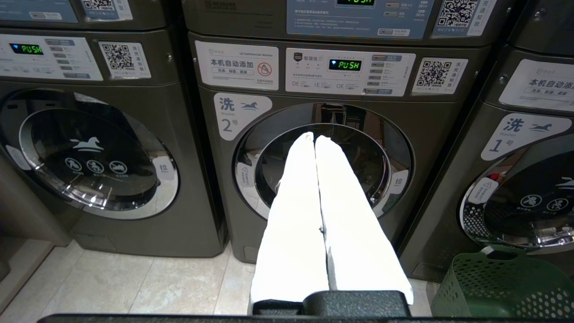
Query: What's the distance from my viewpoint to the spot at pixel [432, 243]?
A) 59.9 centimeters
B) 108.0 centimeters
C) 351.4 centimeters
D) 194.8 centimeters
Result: B) 108.0 centimeters
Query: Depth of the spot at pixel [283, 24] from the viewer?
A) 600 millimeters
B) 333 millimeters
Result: A) 600 millimeters
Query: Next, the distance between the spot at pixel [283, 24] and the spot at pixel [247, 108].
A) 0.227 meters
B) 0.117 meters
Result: A) 0.227 meters
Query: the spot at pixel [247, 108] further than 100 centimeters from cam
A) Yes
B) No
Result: B) No
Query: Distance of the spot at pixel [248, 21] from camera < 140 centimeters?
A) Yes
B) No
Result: A) Yes
